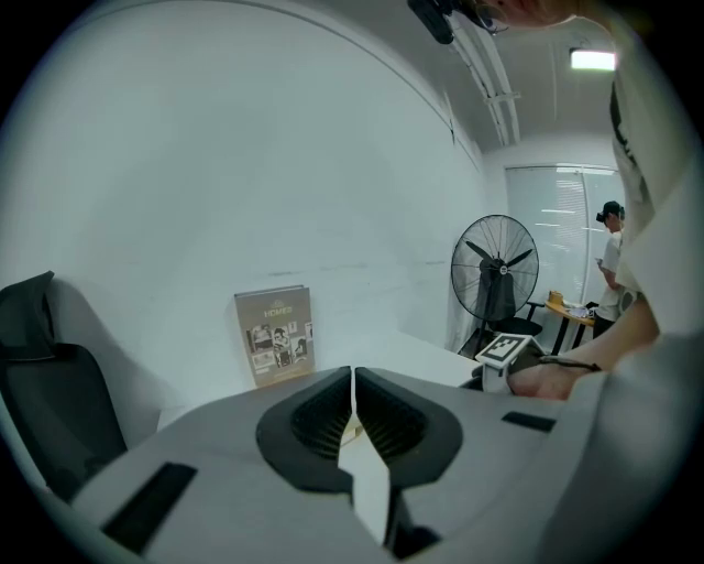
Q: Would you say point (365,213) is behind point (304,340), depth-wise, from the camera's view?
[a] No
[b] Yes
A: b
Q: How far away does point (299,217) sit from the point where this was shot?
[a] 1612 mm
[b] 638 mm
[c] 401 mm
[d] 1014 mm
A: c
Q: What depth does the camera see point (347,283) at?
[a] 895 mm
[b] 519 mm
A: b
